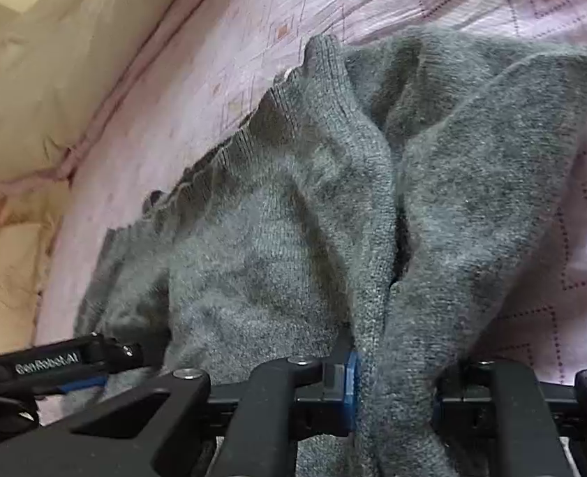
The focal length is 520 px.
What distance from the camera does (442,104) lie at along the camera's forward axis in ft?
0.519

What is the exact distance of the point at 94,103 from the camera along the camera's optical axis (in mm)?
702

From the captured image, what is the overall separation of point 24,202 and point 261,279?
2.859 feet

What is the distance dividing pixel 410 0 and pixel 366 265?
14.0cm

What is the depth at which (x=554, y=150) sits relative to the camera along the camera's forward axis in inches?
4.09

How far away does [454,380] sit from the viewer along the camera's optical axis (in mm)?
100

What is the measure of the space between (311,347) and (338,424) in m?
0.069

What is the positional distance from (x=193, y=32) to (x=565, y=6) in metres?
0.438

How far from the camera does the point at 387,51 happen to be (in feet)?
0.619

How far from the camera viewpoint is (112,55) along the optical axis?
623 mm

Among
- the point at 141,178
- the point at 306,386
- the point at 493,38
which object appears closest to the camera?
the point at 306,386

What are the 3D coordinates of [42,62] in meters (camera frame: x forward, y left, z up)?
(0.871, 0.492, 0.319)

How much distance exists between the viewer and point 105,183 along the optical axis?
607 millimetres

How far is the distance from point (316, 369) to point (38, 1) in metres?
1.236

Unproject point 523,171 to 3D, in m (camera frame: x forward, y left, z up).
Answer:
(0.107, -0.050, 0.015)

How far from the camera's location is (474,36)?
0.159 m

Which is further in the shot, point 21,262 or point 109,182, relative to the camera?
point 21,262

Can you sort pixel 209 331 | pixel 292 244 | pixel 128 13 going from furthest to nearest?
1. pixel 128 13
2. pixel 209 331
3. pixel 292 244

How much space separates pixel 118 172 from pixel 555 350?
0.525m

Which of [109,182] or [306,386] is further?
[109,182]

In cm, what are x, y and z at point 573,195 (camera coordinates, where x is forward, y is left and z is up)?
(12.3, -7.3, 1.1)

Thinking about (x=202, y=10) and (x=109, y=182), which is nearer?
(x=202, y=10)

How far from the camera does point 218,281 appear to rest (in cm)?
22.0
